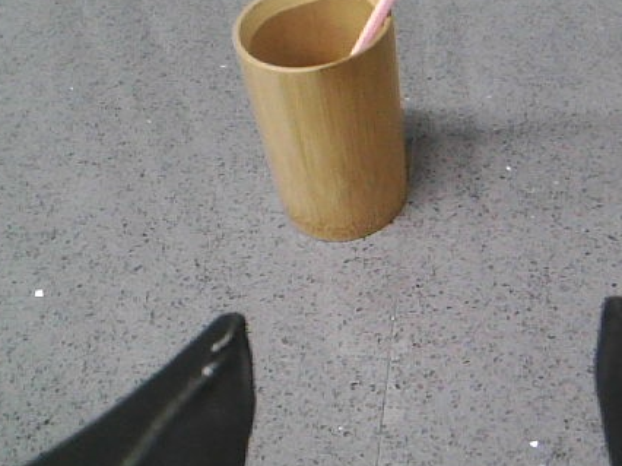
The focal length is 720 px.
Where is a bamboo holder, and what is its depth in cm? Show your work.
Position in the image: (324, 102)
Edge pixels: (259, 129), (397, 90)
Span in the image = sqrt((397 - 259)^2 + (129 - 90)^2) = 143 px
Real span ≈ 7.5 cm
Depth = focal length * real span / span in the image = 720 * 7.5 / 143 = 37.8 cm
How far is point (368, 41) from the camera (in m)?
0.361
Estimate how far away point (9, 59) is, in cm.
57.5
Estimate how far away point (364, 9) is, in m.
0.385
